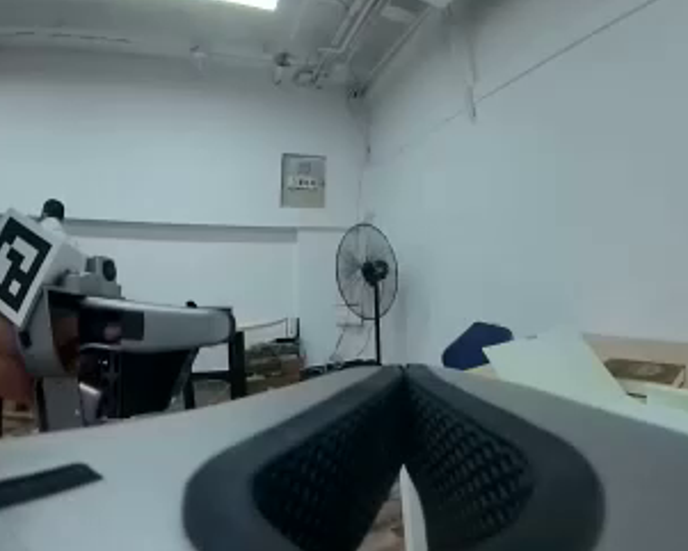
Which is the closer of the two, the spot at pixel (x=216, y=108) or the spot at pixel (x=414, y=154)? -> The spot at pixel (x=414, y=154).
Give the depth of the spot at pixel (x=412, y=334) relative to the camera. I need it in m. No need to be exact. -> 2.9m.
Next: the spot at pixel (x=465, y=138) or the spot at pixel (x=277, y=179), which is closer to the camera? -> The spot at pixel (x=465, y=138).
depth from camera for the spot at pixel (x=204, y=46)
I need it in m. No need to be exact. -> 2.7m.
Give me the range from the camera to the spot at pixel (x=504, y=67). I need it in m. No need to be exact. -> 1.6m.
